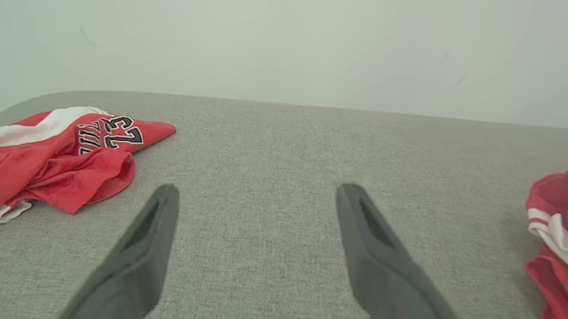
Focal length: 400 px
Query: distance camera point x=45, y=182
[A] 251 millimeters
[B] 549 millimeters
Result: [A] 251 millimeters
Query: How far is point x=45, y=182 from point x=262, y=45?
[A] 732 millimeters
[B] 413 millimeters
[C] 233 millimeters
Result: [B] 413 millimeters
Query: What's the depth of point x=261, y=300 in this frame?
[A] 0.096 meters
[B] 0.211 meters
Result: [B] 0.211 meters
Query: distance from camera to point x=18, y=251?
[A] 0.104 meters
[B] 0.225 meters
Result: [B] 0.225 meters
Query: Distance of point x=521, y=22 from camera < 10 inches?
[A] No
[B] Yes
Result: [A] No
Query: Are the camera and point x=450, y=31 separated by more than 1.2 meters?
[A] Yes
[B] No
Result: [B] No
